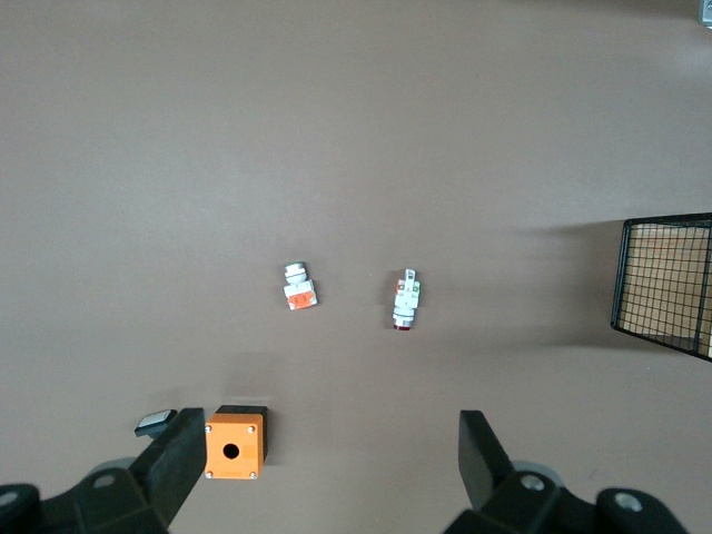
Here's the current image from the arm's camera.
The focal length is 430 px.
Query: Point to a can. Write NOT_FOUND for anything that's not in the picture.
Result: NOT_FOUND
Query: depth of point <107, 73>
Use m.
Result: 0.593 meters
Query: Does the photo show a button?
Result: yes
